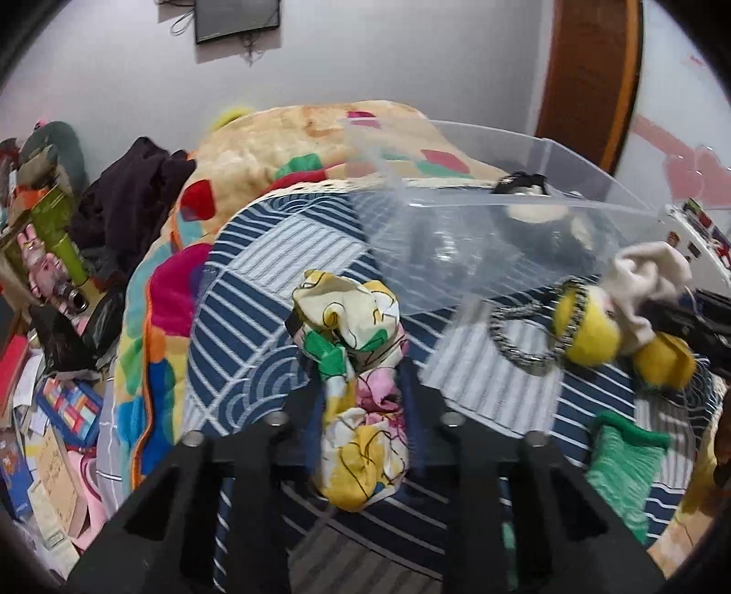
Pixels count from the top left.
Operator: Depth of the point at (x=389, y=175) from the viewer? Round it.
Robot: around 4 in
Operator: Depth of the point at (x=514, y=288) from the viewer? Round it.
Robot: around 6 in
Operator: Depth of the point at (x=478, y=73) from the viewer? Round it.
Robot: around 51 in
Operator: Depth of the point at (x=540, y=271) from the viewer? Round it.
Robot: around 6 in
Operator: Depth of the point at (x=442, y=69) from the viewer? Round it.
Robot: around 48 in
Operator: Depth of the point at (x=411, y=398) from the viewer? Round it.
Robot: around 4 in
